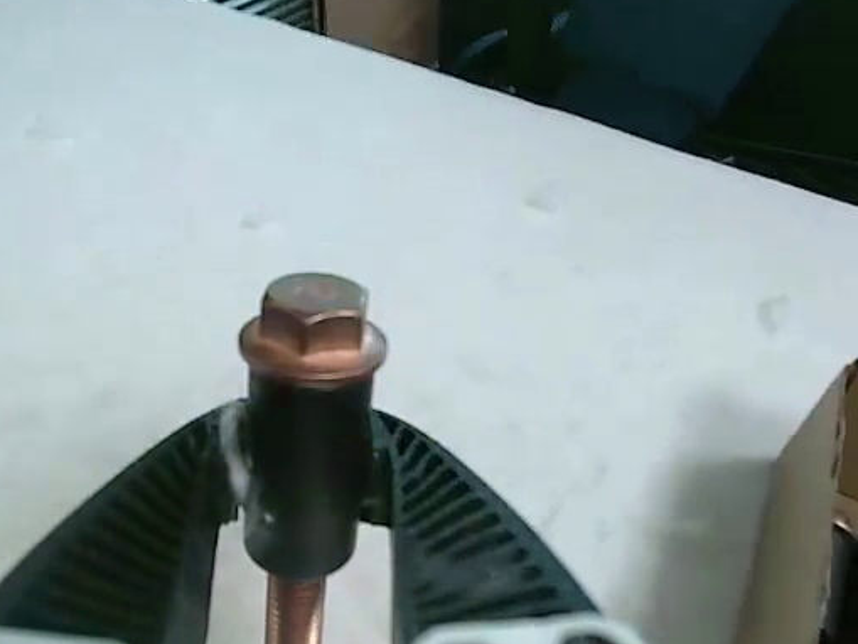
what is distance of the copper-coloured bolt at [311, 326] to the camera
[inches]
4.2 in or so.

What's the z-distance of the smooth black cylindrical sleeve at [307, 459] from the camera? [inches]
That's 4.5 in.

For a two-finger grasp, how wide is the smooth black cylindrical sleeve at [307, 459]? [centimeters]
Probably around 1.8 cm.

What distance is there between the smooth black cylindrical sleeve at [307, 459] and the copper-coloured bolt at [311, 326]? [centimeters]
Close to 2.2 cm.

